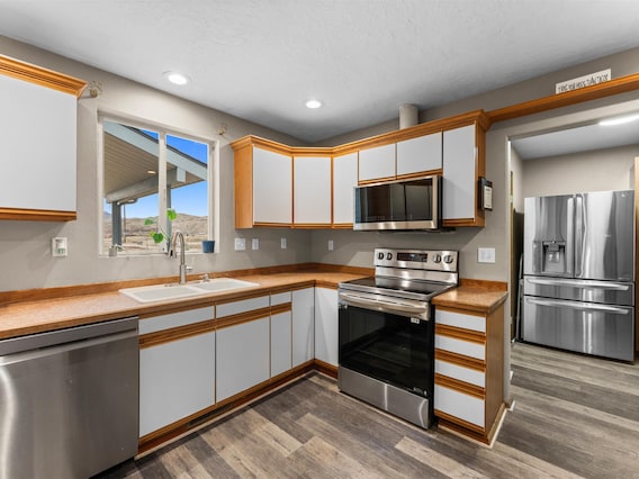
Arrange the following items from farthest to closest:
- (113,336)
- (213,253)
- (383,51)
(213,253) → (383,51) → (113,336)

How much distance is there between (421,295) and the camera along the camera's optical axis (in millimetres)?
2077

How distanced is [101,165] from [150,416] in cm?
178

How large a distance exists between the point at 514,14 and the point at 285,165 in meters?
2.11

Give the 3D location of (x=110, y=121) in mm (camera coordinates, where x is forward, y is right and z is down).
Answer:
(2328, -1609, -907)

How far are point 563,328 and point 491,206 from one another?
2246 millimetres

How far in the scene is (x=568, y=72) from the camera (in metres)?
2.07

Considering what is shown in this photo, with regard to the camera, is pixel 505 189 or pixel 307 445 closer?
pixel 307 445

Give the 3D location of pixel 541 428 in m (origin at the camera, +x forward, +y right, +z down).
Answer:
(2.06, 1.55, 1.32)

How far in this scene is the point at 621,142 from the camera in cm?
357

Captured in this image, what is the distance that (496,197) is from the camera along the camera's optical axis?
2.38 m

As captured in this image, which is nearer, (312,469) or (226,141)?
(312,469)

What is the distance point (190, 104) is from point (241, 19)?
124 cm

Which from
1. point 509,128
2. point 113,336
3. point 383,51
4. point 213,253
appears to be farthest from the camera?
point 213,253

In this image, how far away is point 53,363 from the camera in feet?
4.83

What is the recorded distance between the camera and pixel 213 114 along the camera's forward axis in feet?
9.33

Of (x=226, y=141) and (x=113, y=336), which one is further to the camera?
(x=226, y=141)

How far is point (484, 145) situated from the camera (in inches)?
95.2

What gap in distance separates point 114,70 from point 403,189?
237 centimetres

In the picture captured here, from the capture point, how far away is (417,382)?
82.6 inches

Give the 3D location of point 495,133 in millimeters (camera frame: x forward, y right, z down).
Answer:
(2394, 1427, -861)

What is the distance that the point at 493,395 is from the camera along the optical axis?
202 cm

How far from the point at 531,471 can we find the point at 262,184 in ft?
9.33
